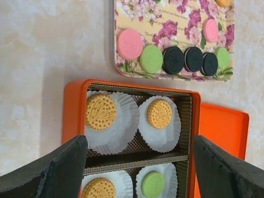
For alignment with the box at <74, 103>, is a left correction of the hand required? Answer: yes
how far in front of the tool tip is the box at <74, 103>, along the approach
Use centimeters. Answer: around 9.5 cm
